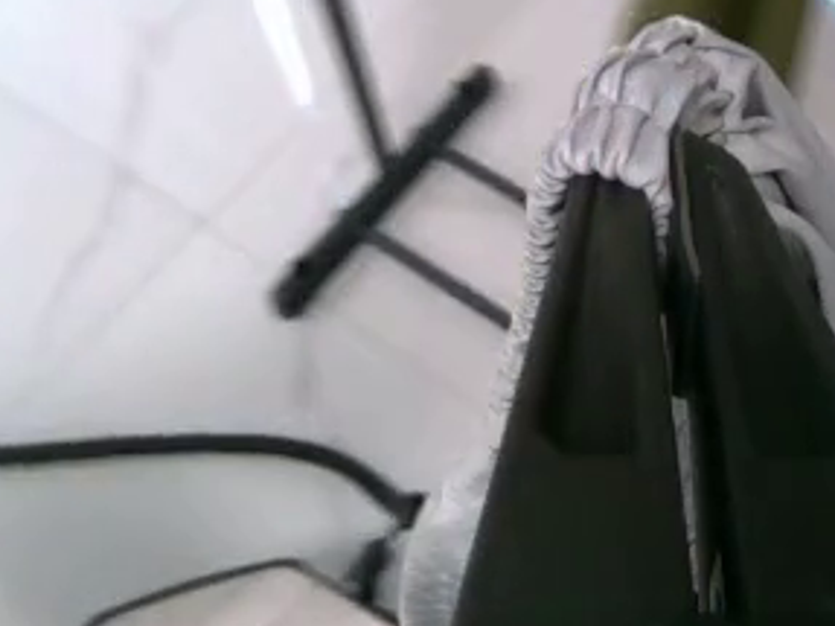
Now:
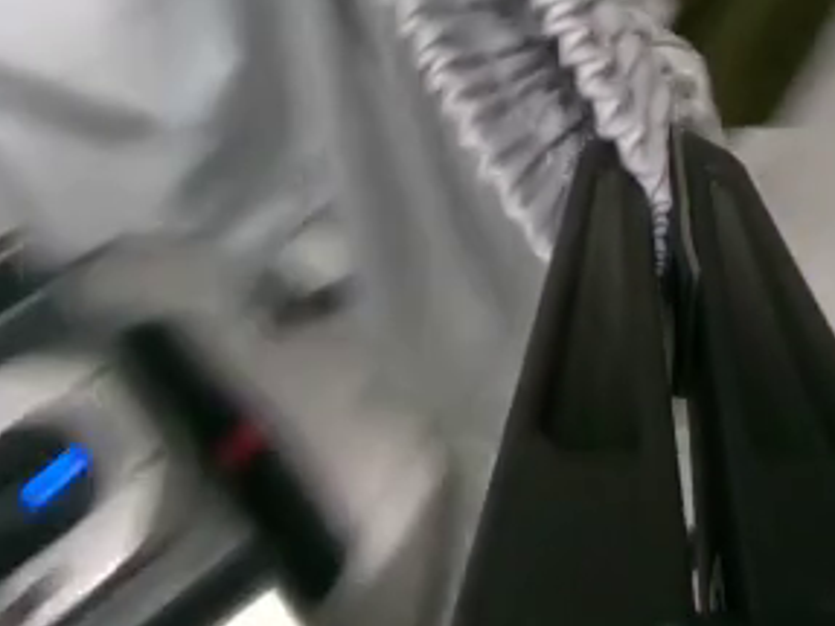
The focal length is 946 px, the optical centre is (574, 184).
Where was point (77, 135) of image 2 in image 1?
[42, 467]
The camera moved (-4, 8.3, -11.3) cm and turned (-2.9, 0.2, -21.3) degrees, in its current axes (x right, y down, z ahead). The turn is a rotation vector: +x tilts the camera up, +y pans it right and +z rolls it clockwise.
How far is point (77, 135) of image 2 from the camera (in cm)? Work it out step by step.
Same point in image 1: (42, 467)
Lens distortion: small
With the camera's turn undone = (42, 467) rotated by (2.9, -0.2, 21.3) degrees = (-15, 207)
Parallax in x = -15 − 77 = -92 px
Pixels from centre = -15 − 574 = -589 px
Depth = (focal length × move right − pixels from centre × move ahead) / parallax = (946 × (-4) − (-589) × (-11.3)) / (-92) = (-3784 − 6655.7) / (-92) = -10439.7 / (-92) = 113.5 cm
